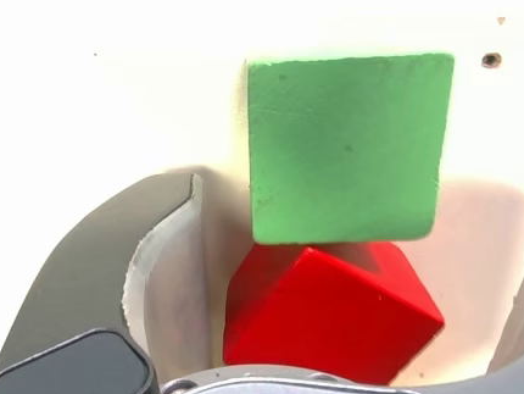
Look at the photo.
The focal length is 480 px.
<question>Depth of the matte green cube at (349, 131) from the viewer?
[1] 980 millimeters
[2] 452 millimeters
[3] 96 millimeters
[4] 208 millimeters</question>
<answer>3</answer>
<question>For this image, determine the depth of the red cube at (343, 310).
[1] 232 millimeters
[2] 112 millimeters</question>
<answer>2</answer>
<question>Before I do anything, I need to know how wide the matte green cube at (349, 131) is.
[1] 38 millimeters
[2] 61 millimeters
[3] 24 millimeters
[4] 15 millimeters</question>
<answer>1</answer>
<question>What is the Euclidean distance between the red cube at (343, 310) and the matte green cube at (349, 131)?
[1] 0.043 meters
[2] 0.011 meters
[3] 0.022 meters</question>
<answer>1</answer>
